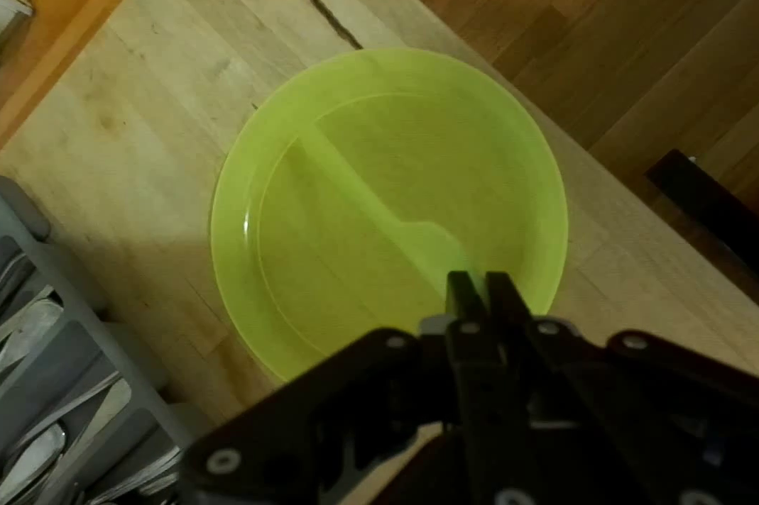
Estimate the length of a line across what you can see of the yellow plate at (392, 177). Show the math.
Real size ≈ 18.2 cm
Edges: (211, 244), (551, 155)
Size in pixels = √((551 - 211)² + (244 - 155)²) = 351 px
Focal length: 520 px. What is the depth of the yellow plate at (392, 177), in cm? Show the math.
Depth = focal length · real size / size in pixels = 520 · 18.2 / 351 = 27.0 cm
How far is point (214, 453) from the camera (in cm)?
8.6
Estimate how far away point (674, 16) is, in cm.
109.7
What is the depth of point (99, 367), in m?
0.318
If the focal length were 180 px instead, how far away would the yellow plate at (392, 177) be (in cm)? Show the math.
Depth = focal length · real size / size in pixels = 180 · 18.2 / 351 = 9.3 cm
